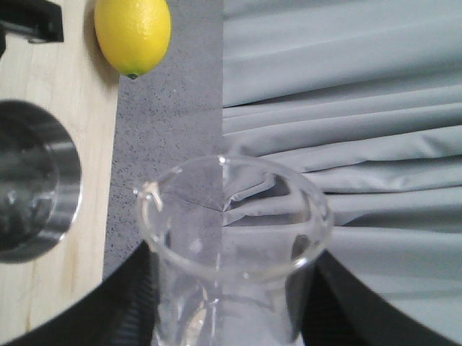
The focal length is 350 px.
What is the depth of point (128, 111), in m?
0.389
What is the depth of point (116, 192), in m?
0.360
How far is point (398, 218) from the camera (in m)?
0.556
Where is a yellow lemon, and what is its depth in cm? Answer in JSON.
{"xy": [132, 28], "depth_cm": 28.8}
